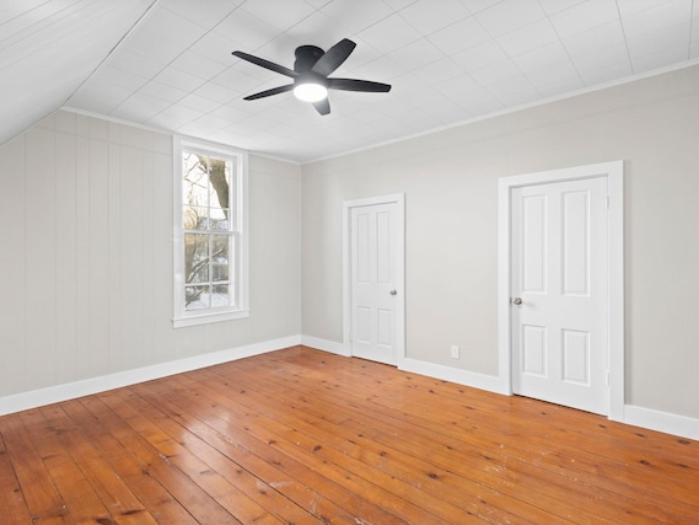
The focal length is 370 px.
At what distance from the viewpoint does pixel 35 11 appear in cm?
143

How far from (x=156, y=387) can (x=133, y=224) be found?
5.84 feet

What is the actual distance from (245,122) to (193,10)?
6.04 feet

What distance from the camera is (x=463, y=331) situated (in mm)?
4041

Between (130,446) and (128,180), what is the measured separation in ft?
8.92

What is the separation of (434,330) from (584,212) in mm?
1912

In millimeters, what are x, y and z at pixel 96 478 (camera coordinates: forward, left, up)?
(2333, 1576, -1346)

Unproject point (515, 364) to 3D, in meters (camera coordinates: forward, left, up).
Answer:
(3.74, -1.66, -1.02)

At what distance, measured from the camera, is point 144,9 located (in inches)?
83.7

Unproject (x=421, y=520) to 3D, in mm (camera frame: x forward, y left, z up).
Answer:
(1943, -376, -1340)

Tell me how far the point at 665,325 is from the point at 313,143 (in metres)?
4.02

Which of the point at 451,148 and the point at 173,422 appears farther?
the point at 451,148

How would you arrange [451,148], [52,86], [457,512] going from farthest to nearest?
[451,148] > [52,86] > [457,512]

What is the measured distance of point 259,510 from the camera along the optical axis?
2.03 metres

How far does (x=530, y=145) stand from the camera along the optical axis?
360 cm

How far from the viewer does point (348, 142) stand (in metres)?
4.75

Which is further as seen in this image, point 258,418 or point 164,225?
point 164,225

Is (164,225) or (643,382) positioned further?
(164,225)

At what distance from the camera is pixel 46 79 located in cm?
242

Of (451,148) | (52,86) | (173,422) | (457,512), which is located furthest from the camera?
(451,148)

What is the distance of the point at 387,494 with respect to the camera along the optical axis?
2158 mm

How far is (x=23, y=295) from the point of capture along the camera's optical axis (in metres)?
3.40

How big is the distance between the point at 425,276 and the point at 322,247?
5.91ft
